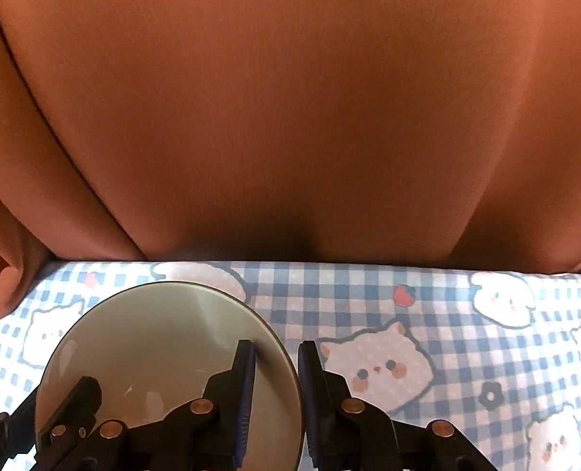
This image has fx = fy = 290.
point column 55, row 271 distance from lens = 0.28 meters
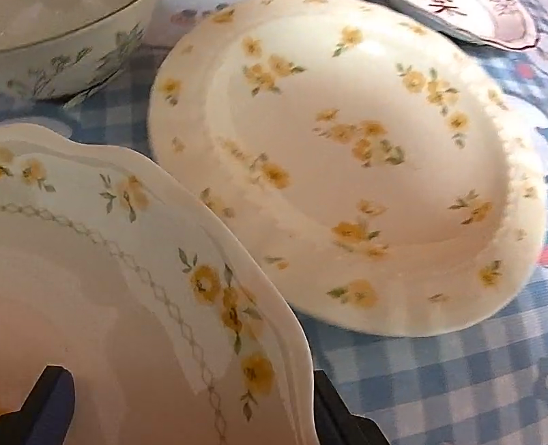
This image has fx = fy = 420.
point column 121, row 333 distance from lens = 0.11 meters
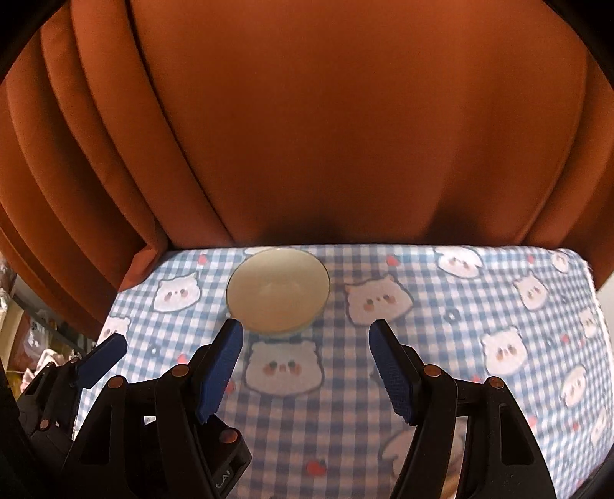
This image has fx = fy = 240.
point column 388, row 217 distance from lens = 0.35 meters
